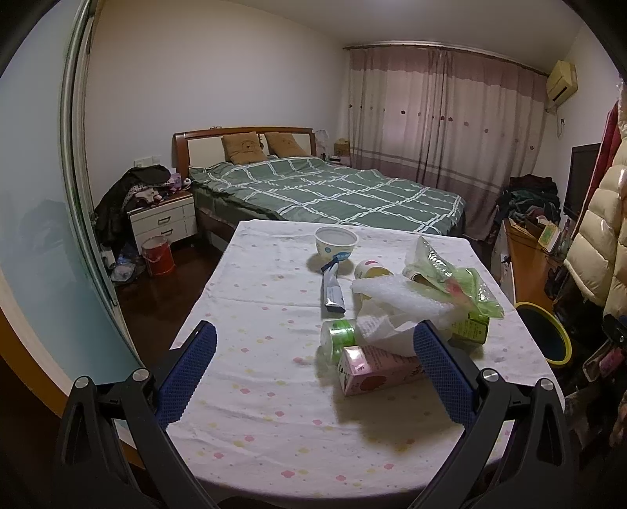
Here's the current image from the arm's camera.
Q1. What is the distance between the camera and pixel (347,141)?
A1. 339.6 centimeters

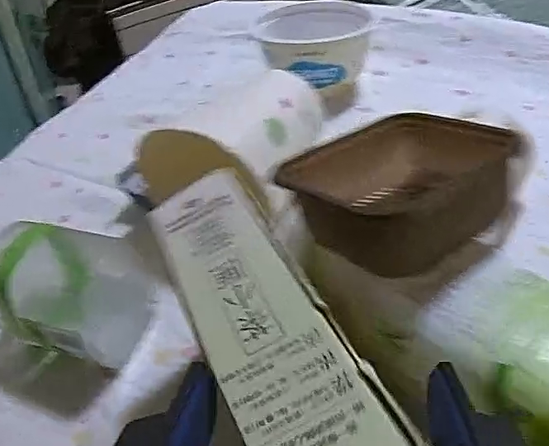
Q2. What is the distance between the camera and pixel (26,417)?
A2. 19.0 centimeters

